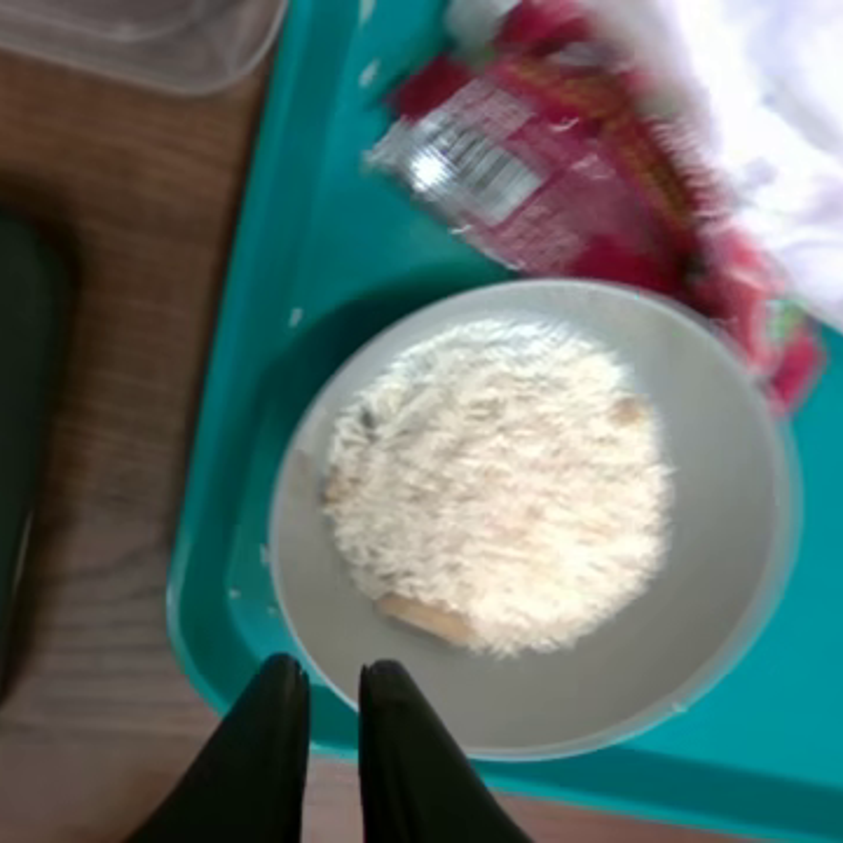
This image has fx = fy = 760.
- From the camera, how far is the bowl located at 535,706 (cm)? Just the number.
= 21
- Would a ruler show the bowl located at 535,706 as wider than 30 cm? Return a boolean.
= False
